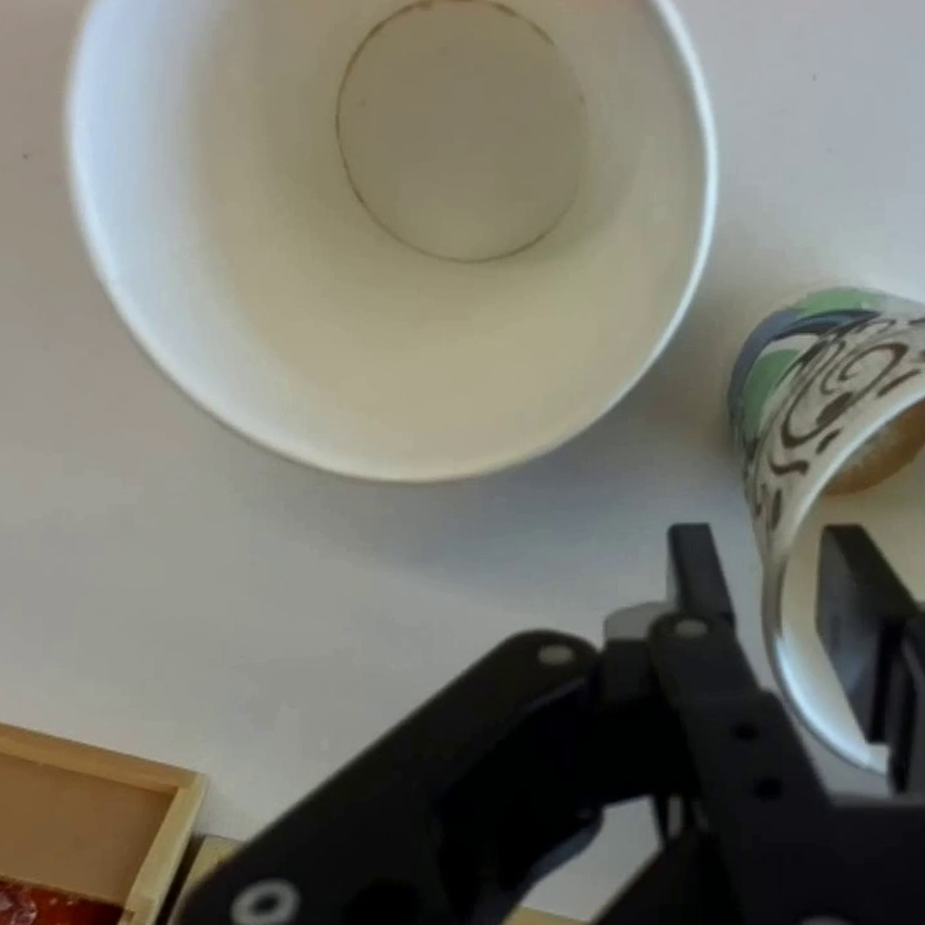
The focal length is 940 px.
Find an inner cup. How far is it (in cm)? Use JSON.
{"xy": [458, 107], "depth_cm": 22.8}
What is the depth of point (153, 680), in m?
0.294
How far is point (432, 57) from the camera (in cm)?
22.3
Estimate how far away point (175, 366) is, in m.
0.138
